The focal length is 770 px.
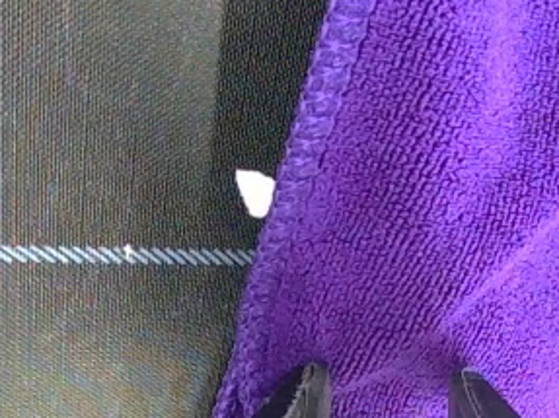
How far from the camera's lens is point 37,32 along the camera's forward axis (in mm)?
115

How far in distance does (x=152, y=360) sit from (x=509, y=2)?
0.283 feet

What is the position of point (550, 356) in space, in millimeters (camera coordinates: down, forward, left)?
(32, 158, -59)

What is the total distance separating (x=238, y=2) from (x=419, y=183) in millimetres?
40

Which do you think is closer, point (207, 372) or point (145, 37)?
point (145, 37)

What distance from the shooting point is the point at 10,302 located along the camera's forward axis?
12.8 cm

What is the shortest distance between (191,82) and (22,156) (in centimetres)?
2.7

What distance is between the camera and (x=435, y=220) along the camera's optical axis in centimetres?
13.3

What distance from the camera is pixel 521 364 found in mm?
156

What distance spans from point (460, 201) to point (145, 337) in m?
0.060

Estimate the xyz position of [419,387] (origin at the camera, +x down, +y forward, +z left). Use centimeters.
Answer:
(3.6, 15.1, -2.8)

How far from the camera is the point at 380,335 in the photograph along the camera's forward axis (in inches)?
5.58

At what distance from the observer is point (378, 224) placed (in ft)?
0.433

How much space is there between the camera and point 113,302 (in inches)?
5.25

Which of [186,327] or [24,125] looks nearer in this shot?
[24,125]

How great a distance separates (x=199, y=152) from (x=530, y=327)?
3.02 inches

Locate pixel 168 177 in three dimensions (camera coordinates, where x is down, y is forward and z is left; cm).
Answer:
(-0.5, 12.8, 1.7)

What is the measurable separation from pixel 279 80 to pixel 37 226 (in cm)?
4.4

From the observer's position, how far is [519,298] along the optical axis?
149mm

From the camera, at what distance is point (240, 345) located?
0.135 meters
